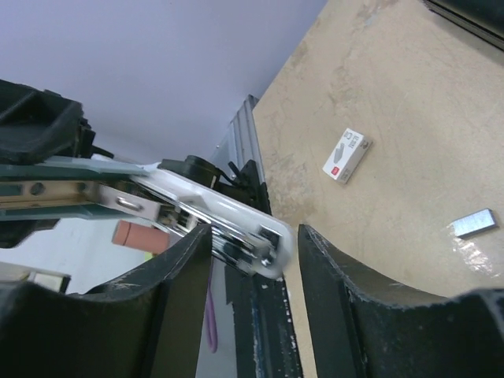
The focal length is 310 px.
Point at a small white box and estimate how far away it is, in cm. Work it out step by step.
Pixel: (352, 146)
Edge pixels: (332, 178), (360, 133)
Size in the image = sqrt((360 - 332)**2 + (178 - 133)**2) = 53 px
Actual size ~ 5.4 cm
Distance from the camera = focal length * actual size / size in the image = 310 * 5.4 / 53 = 31.6 cm
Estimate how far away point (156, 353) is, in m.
0.068
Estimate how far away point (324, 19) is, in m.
0.500
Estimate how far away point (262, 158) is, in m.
0.529
